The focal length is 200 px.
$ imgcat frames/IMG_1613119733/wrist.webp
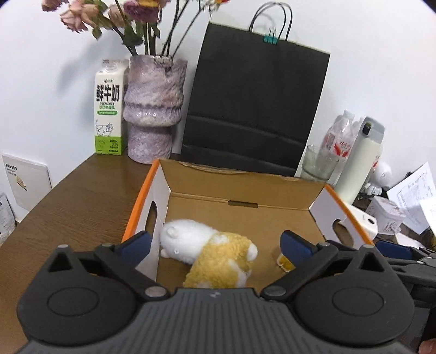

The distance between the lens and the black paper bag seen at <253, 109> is 38.6 cm.
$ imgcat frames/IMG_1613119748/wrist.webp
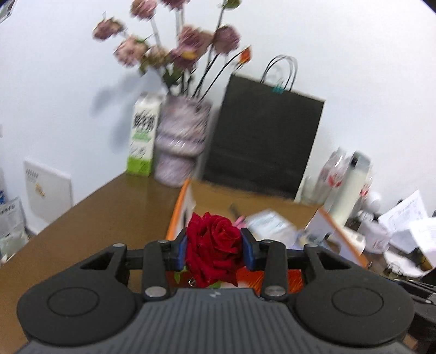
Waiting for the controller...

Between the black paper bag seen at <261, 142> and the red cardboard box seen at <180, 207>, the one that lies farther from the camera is the black paper bag.
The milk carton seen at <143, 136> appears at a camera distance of 53.3 cm.
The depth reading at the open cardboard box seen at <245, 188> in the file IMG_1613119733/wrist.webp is 36.8 cm.
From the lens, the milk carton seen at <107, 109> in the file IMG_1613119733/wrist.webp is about 40.0 cm away.
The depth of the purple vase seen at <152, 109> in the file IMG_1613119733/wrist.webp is 37.8 cm.
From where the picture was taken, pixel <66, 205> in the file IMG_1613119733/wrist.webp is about 28.4 cm away.
